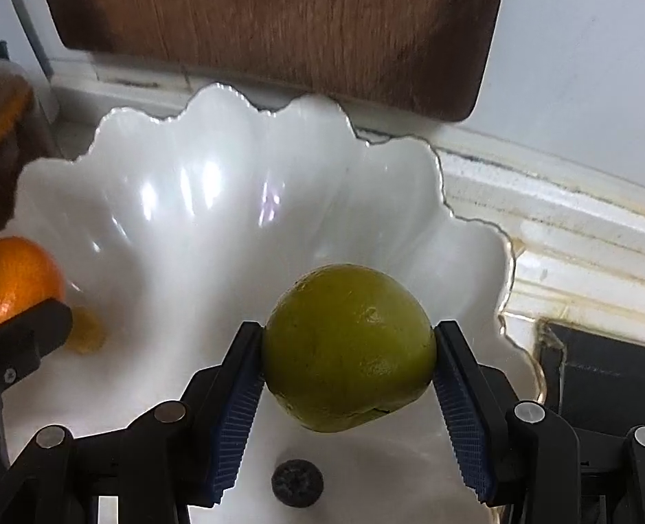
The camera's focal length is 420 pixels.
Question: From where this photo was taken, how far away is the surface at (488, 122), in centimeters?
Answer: 20.0 centimeters

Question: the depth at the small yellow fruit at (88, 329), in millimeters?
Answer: 204 millimeters

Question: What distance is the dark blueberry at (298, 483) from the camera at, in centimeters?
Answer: 16.6 centimeters

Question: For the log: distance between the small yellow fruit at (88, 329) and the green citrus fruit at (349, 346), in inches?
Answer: 6.8 inches

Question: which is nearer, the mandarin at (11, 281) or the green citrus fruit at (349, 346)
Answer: the green citrus fruit

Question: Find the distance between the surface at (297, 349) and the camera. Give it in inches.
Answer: 3.9 inches

